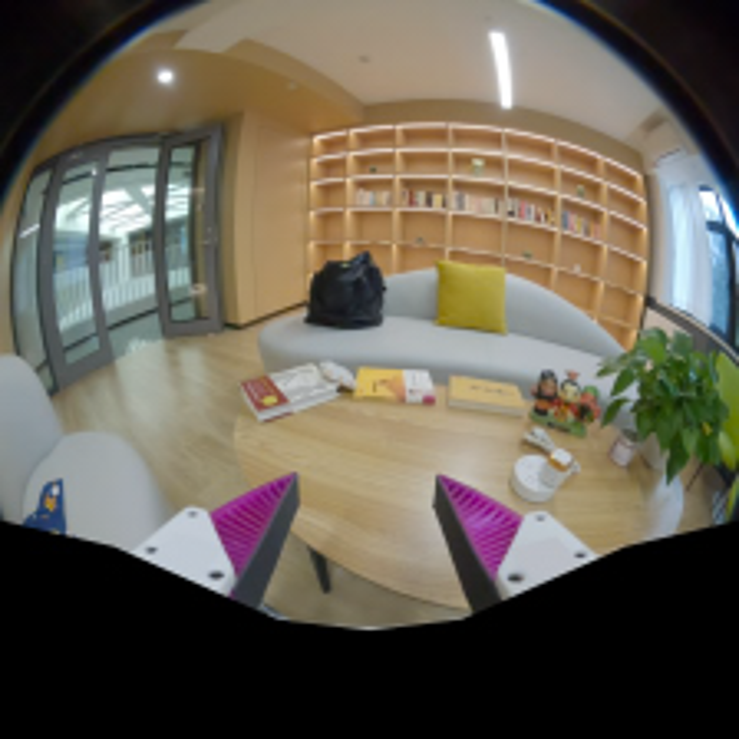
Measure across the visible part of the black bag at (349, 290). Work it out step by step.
Real size ≈ 35.0 cm
Endpoints: (311, 290), (384, 290)
Size in the image = 384 − 311 = 73 px
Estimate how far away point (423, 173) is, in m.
2.366
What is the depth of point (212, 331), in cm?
238.3
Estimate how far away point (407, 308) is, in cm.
162.0
